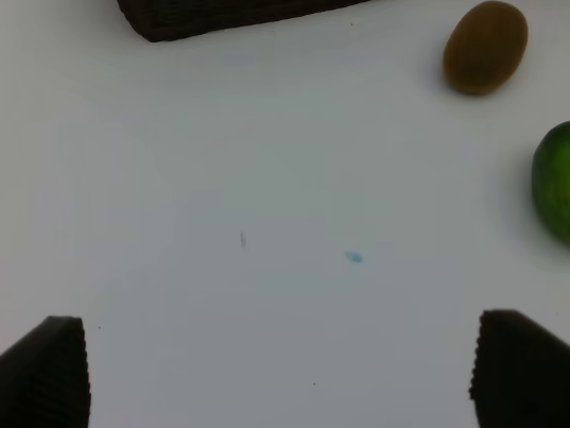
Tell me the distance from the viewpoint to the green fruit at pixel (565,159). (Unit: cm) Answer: 38.6 cm
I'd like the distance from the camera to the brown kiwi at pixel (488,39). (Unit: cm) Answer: 46.4 cm
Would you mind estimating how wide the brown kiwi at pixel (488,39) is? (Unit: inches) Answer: 2.1 in
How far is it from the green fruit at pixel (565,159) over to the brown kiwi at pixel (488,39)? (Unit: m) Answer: 0.119 m
